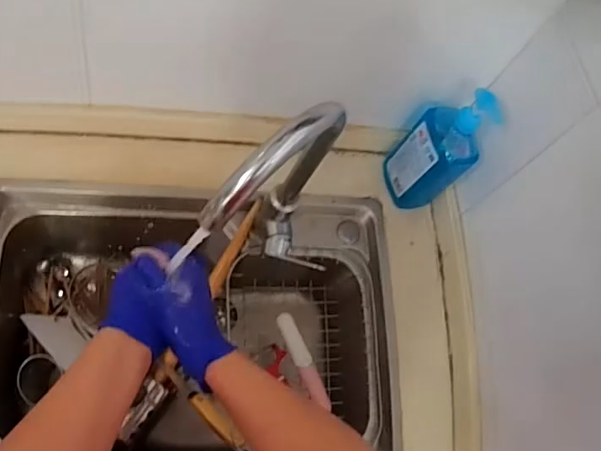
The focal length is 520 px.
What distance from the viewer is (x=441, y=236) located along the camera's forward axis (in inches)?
32.49

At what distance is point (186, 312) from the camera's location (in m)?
0.474

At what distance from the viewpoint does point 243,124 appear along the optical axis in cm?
76.7

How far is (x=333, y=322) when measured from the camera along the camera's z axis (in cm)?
83.6

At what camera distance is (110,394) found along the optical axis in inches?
15.86

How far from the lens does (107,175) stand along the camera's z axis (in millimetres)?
714

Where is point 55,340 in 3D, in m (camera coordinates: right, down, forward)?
(-0.372, 0.182, 0.721)

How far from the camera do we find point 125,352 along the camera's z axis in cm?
43.6

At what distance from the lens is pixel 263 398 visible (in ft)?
1.414

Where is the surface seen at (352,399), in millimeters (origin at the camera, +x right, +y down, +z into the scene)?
(86, 266, 768)

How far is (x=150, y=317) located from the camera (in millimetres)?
464

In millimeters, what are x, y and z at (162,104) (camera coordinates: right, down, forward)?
(-199, -176, 723)
